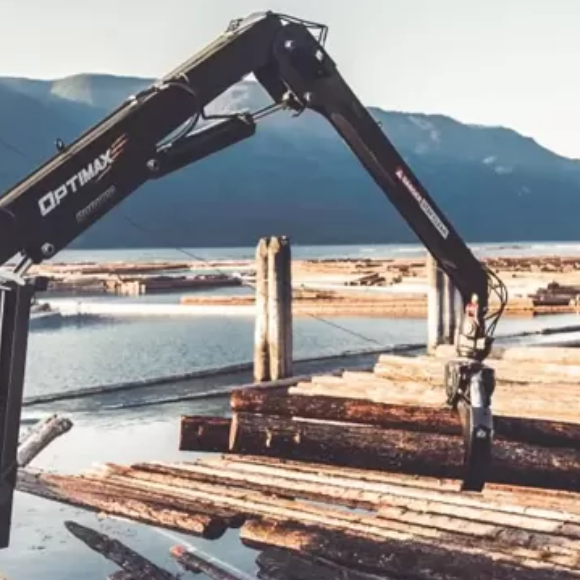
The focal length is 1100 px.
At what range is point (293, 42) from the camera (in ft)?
43.0

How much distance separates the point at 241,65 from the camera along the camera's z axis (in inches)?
505

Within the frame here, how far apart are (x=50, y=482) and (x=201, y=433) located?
12.4 feet

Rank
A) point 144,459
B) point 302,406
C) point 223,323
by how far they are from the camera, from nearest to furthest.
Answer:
1. point 302,406
2. point 144,459
3. point 223,323

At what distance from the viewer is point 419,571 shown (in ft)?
37.4

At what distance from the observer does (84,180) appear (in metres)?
11.4

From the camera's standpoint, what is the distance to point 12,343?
29.0 feet

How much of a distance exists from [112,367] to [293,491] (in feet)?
72.4

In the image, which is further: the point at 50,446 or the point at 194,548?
the point at 50,446

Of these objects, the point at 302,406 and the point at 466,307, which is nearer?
the point at 466,307

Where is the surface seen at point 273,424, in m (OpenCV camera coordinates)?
(-0.21, 1.78, 14.58)

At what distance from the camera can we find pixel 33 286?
358 inches

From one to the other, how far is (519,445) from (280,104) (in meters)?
5.04

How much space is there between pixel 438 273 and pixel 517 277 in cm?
4369

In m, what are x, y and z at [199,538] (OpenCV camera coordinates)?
(-1.15, 3.18, 13.90)

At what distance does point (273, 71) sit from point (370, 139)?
147cm

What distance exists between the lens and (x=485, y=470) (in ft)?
40.4

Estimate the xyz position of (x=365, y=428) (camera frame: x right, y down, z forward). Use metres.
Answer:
(1.01, 1.85, 14.67)

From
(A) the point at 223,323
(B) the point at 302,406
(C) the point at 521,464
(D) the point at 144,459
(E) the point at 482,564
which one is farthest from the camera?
(A) the point at 223,323

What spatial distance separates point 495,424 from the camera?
14.0m

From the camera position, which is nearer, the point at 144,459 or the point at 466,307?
the point at 466,307

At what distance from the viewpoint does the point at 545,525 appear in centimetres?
1253

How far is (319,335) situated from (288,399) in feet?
101
